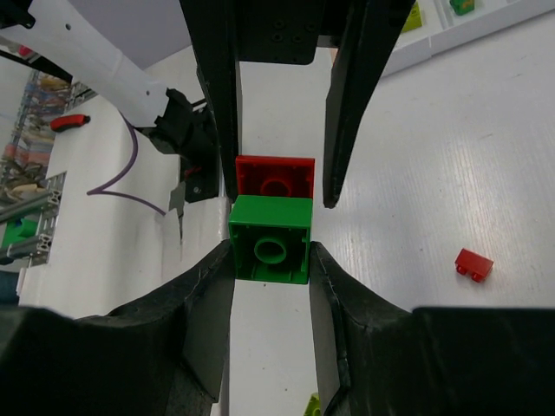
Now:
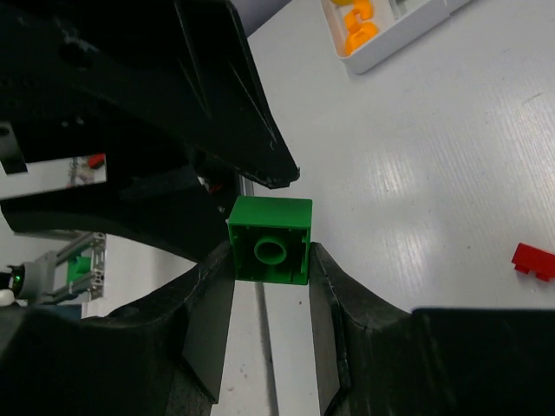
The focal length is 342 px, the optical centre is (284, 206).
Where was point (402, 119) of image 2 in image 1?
[380, 135]
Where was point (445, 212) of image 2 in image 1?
[405, 218]
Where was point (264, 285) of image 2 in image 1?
hidden
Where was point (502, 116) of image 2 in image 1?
[461, 147]
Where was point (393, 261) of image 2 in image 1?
[356, 255]
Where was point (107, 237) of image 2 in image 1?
[62, 202]
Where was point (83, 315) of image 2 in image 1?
[21, 284]
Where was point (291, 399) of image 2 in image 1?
[244, 372]
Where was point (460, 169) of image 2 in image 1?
[423, 184]
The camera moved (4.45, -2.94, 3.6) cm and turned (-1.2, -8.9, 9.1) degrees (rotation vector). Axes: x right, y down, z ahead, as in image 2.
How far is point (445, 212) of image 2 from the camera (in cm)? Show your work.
Same point in image 1: (405, 218)
Lens distortion: small
Corrected for the turn = (405, 218) rotated by (1.2, 8.9, -9.1) degrees = (468, 186)
Disparity in y = 186 - 212 = -26 px
Pixels from centre = 186 - 206 = -20 px
Depth = (focal length · move down - pixels from centre · move ahead) / disparity = (342 · (-2.94) - (-20) · 3.6) / (-26) = (-1005.48 - (-72)) / (-26) = -933.48 / (-26) = 35.9 cm
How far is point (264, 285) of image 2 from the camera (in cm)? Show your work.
Same point in image 1: hidden, so can't triangulate
Depth ≈ 50.2 cm
